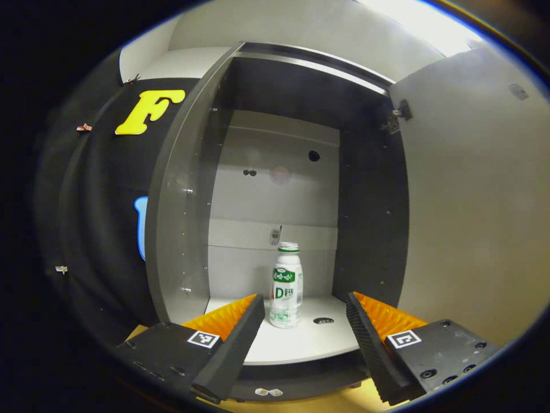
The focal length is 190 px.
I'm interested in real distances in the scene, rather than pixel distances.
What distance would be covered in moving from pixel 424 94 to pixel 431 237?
0.899 feet

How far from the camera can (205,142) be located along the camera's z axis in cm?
29.9

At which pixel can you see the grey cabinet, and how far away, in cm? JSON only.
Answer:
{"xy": [180, 229], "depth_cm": 23.4}

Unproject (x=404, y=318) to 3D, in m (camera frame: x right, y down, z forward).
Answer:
(0.078, 0.083, 0.074)

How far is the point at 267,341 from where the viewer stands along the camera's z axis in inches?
9.87

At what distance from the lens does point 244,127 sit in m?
0.51

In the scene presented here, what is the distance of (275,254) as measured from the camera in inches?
19.26

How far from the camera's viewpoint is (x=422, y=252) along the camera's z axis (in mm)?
195

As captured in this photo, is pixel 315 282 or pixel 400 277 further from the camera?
pixel 315 282

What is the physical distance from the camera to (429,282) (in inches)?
6.57

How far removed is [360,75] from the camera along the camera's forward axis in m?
0.27

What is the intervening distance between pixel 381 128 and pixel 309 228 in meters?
0.36

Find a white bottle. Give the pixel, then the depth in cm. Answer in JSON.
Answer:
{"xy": [286, 285], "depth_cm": 30.8}

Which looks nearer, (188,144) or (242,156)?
(188,144)

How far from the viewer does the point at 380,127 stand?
1.087 feet

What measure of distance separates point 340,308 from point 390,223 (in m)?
0.29

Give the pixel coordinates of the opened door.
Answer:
(483, 201)

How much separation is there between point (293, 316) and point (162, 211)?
31.6cm

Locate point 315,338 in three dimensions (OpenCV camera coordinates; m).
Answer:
(0.064, 0.283, 0.256)

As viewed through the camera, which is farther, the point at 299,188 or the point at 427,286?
the point at 299,188
